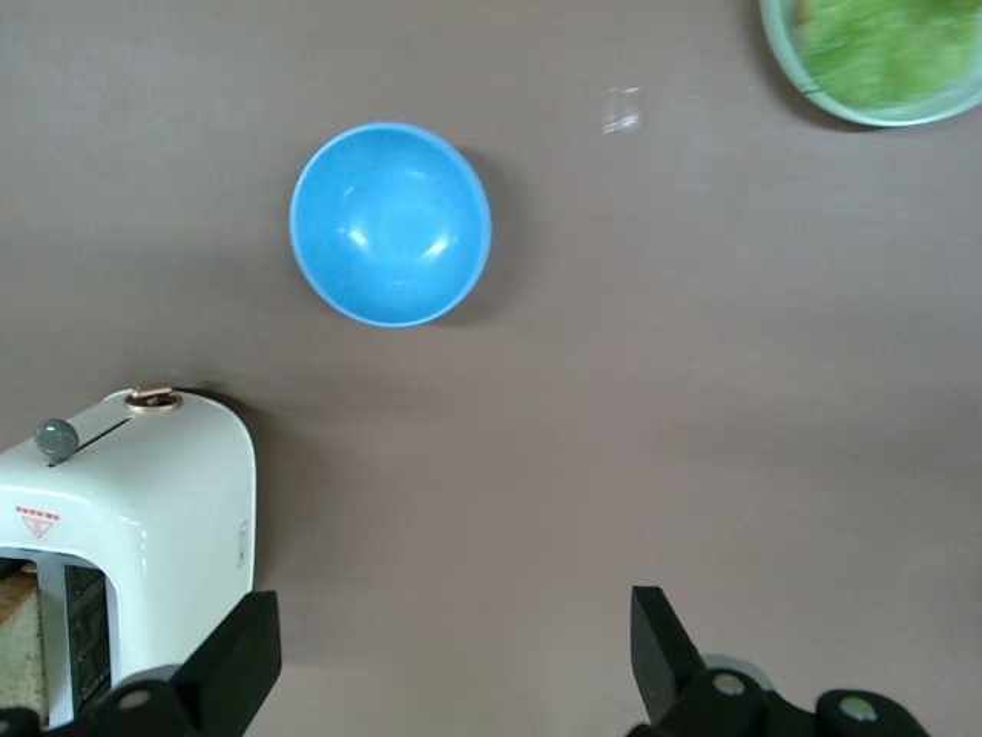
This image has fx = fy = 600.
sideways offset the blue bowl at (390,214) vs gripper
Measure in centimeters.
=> 6.9 centimeters to the left
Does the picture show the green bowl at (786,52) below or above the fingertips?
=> above
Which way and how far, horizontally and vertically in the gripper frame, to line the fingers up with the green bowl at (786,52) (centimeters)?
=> 20.4 centimeters to the right; 25.7 centimeters up
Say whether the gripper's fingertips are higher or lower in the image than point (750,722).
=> higher
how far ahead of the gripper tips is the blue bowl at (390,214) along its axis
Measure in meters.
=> 0.296 meters
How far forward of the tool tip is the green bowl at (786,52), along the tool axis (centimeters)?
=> 25.4 centimeters
